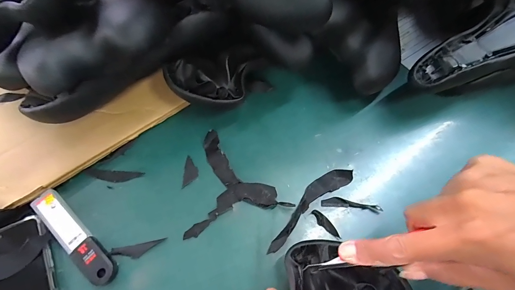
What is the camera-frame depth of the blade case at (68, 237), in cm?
28.7
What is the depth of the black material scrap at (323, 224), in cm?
28.9
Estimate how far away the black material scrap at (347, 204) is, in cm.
29.9
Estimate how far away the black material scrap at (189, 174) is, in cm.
32.5
